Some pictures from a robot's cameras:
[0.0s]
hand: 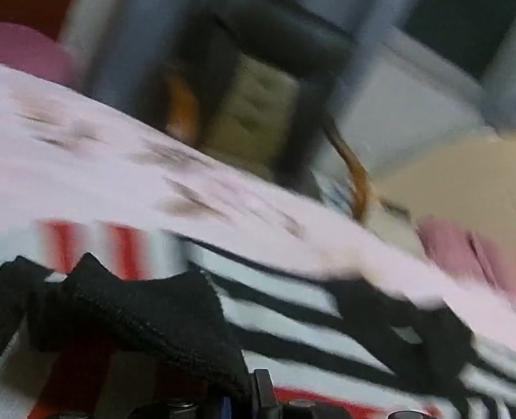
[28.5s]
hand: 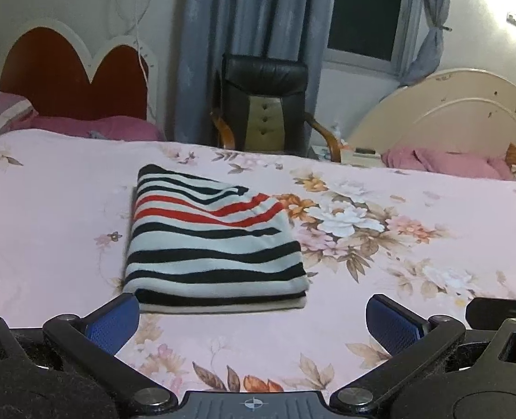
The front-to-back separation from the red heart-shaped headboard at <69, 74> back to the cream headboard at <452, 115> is 31 centimetres.
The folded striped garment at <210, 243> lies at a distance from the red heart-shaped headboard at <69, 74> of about 171 centimetres.
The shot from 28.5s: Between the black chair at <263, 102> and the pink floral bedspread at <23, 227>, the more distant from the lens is the black chair.
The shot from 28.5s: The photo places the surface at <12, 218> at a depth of 46 centimetres.
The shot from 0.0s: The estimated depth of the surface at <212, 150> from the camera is 126 centimetres.
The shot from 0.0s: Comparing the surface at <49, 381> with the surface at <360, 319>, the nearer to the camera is the surface at <49, 381>.
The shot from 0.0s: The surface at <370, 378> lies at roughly 28 centimetres from the camera.
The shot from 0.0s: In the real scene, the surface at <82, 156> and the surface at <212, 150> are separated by 93 centimetres, point to point.
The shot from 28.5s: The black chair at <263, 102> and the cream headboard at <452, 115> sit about 125 centimetres from each other.
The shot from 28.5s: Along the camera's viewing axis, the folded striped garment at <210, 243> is 43 centimetres out.
